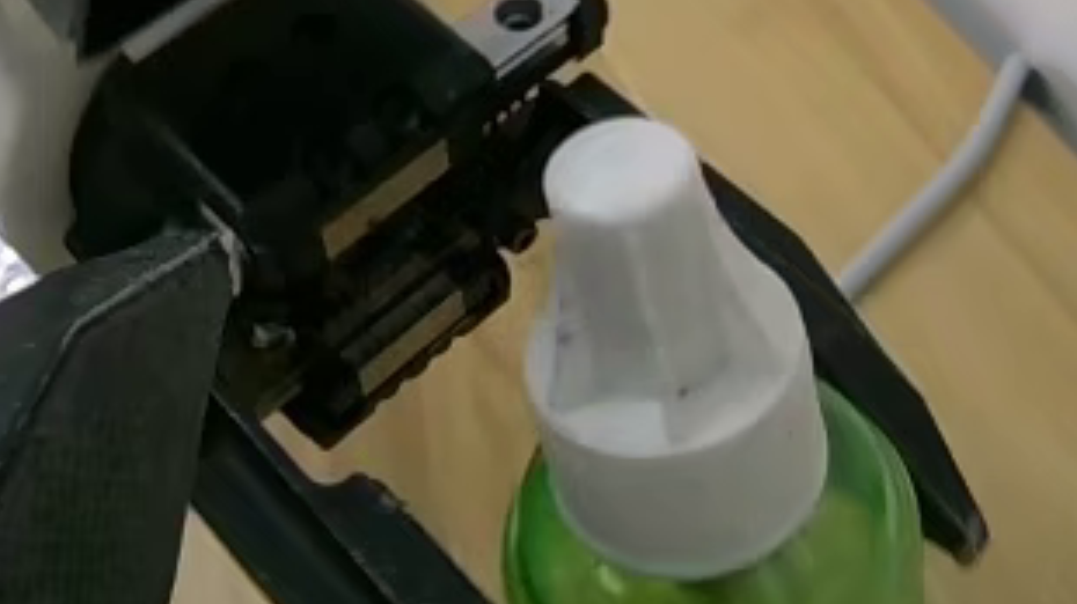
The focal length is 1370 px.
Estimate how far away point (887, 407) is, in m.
0.176
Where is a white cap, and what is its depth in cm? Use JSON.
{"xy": [672, 366], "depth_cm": 12.8}
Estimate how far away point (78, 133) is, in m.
0.167
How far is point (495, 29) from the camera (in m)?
0.173
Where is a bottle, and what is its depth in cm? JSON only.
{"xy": [710, 525], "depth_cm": 13.1}
